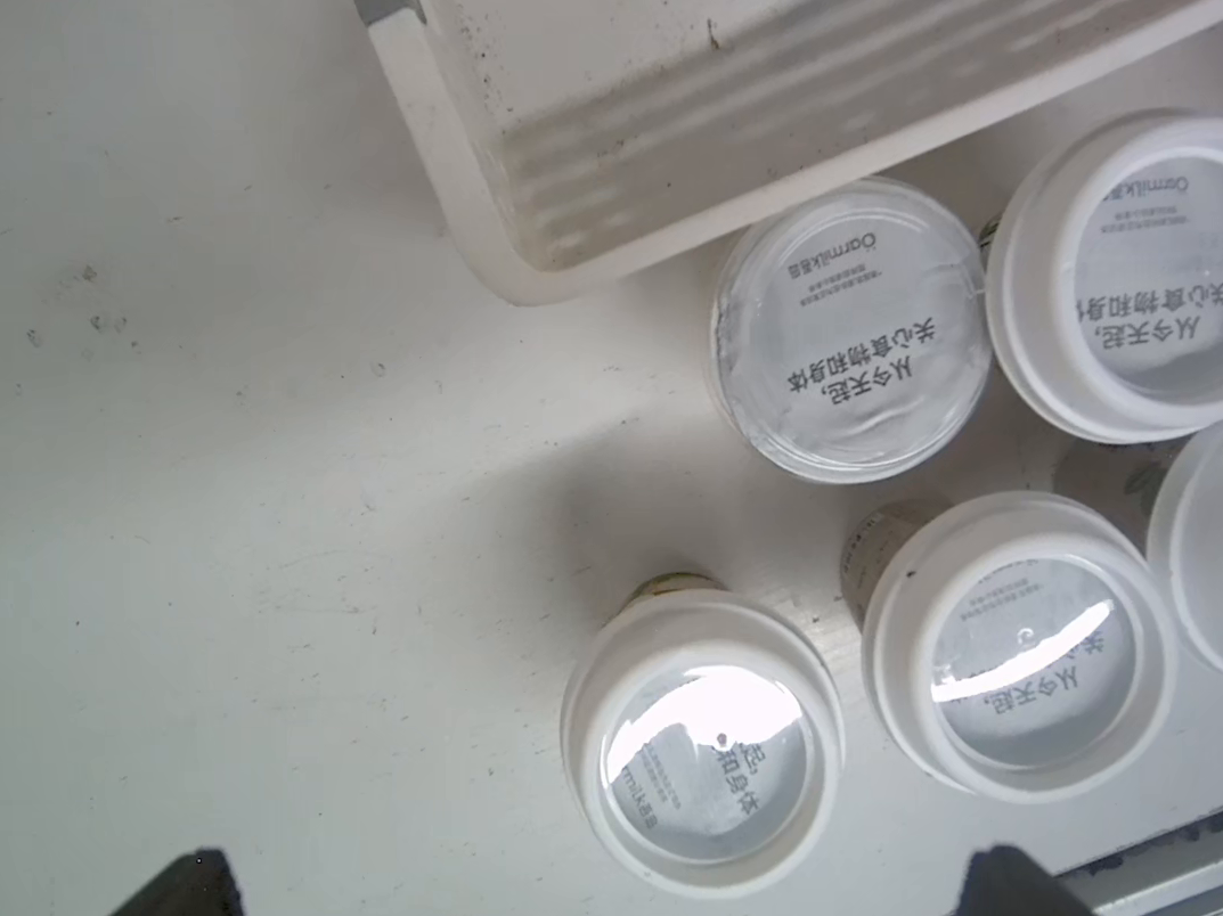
**Question:** Is the yogurt cup located at (702, 716)'s width under 12 cm? Write 1 for yes and 0 for no.
**Answer:** 1

**Question:** what depth is the yogurt cup located at (702, 716) at
I need it in cm. Answer in a sentence.
**Answer:** It's roughly 18.3 cm from the lens.

